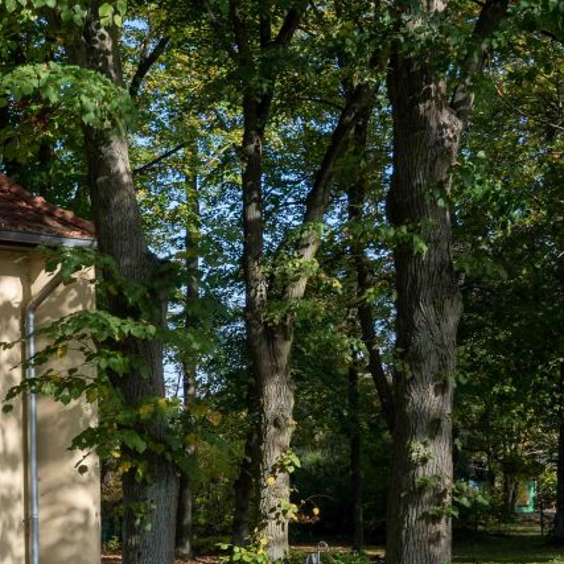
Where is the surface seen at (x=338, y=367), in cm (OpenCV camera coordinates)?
(138, 210, 3722)

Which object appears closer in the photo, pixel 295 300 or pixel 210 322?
pixel 210 322

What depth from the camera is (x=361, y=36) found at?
17291 mm

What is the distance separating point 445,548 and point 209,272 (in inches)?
628

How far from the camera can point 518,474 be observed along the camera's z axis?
46102 mm

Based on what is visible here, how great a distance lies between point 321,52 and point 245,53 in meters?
1.75

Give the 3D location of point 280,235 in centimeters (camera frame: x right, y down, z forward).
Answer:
(-4, -106, 3545)

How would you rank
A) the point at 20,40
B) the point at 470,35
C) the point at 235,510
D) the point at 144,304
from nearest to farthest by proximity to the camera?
the point at 144,304 → the point at 470,35 → the point at 20,40 → the point at 235,510

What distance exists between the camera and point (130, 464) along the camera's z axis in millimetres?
13965

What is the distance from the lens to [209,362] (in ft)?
118

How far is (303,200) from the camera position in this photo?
3577 cm

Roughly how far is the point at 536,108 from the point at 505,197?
39.6ft

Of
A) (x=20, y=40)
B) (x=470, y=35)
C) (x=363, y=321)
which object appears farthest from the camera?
(x=363, y=321)

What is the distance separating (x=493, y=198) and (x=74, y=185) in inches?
422

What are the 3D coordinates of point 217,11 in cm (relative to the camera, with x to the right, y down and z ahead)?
(-108, -442, 2538)

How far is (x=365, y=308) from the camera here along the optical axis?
3157 centimetres

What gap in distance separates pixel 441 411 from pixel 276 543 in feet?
25.8

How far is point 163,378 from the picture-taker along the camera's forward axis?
14591 millimetres

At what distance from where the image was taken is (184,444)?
14.3 meters

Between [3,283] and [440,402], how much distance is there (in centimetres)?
563

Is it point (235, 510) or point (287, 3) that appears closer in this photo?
point (287, 3)

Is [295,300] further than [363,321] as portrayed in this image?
No

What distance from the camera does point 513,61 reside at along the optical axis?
31.2 meters
